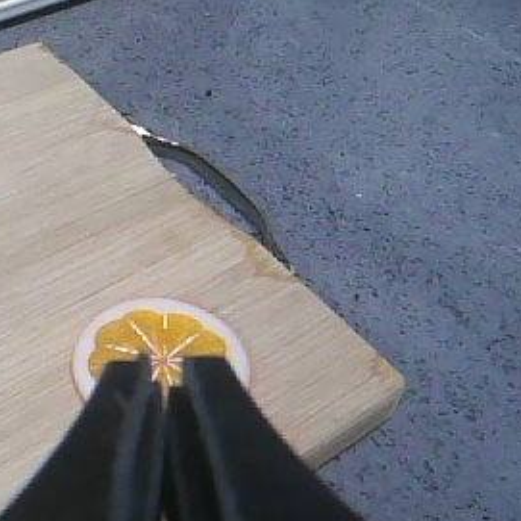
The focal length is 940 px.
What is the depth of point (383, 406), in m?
0.307
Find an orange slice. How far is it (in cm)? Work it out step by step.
Location: (166, 329)
Opposite edges: (76, 349), (239, 341)
Apparent size = sqrt((239 - 76)**2 + (349 - 341)**2) = 163 px
Real size ~ 5.5 cm
Distance = focal length * real size / apparent size = 940 * 5.5 / 163 = 31.7 cm
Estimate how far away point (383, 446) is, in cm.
31.2
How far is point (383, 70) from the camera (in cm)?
47.1
